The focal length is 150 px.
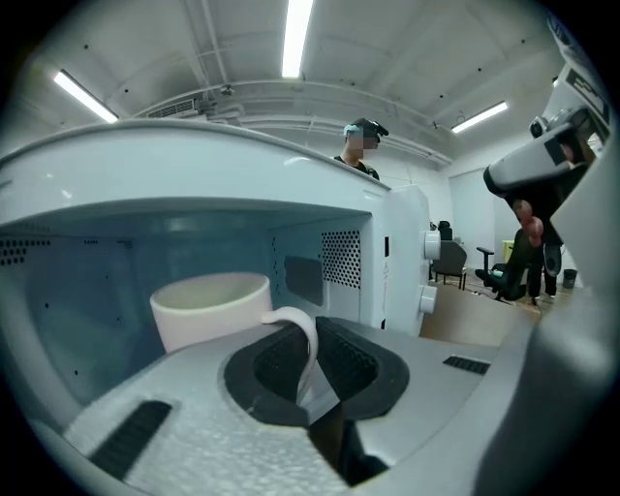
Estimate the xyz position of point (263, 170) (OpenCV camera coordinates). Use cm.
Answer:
(-2.9, -4.6, 8.2)

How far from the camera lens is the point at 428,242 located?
15.8 centimetres

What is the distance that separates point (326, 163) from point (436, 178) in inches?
184.95

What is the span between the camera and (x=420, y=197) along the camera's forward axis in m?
0.150

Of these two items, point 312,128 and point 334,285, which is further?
point 312,128

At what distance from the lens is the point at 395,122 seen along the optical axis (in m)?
2.282

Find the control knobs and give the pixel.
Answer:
(428, 299)

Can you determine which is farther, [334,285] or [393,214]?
[334,285]

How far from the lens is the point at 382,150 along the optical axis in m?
2.645

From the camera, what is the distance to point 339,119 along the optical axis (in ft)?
6.924

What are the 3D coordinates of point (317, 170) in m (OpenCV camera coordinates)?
(0.005, -0.053, 0.096)

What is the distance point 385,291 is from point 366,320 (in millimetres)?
41

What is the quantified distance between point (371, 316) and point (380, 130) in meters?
0.939

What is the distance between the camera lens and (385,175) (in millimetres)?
2675

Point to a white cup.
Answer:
(208,305)

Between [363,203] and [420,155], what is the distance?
395.7cm

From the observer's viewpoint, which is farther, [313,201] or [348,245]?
[348,245]

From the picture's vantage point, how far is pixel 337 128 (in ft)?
6.589

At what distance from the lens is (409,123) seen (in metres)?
2.223
